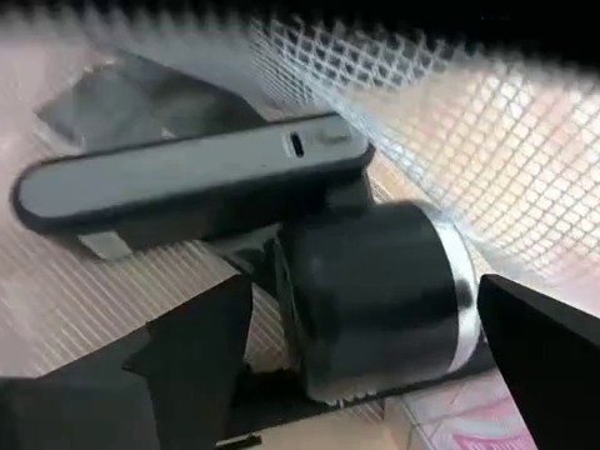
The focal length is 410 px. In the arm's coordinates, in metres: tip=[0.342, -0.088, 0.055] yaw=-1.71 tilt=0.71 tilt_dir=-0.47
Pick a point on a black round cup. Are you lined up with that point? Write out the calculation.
Black round cup: pixel (366, 311)
Spot straight below the gripper: (378, 293)
Offset right in the picture: about -0.005 m
Offset up in the picture: about -0.006 m
Picture right, in the arm's axes = (cos(yaw), sin(yaw)) = (cos(-1.71), sin(-1.71)) = (-0.139, -0.990)
Picture up, in the arm's axes = (-sin(yaw), cos(yaw)) = (0.990, -0.139)
Move = offset right * picture right + offset up * picture up = -0.005 * (-0.139, -0.990) + (-0.006) * (0.990, -0.139) = (-0.005, 0.006) m
New position = tip + move = (0.342, -0.088) + (-0.005, 0.006) = (0.337, -0.082) m
Distance to move = sqrt((-0.005)^2 + 0.006^2) = 0.008 m
Lined up (within 0.02 m)? 0.008 < 0.02, so yes
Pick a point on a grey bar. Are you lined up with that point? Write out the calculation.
Grey bar: pixel (191, 169)
Spot straight below the gripper: (378, 293)
Offset right in the picture: about -0.051 m
Offset up in the picture: about 0.030 m
Picture right, in the arm's axes = (cos(yaw), sin(yaw)) = (cos(-1.71), sin(-1.71)) = (-0.139, -0.990)
Picture up, in the arm's axes = (-sin(yaw), cos(yaw)) = (0.990, -0.139)
Move = offset right * picture right + offset up * picture up = -0.051 * (-0.139, -0.990) + 0.030 * (0.990, -0.139) = (0.037, 0.046) m
New position = tip + move = (0.342, -0.088) + (0.037, 0.046) = (0.379, -0.042) m
Distance to move = sqrt(0.037^2 + 0.046^2) = 0.059 m
Lined up (within 0.02 m)? 0.059 >= 0.02, so no
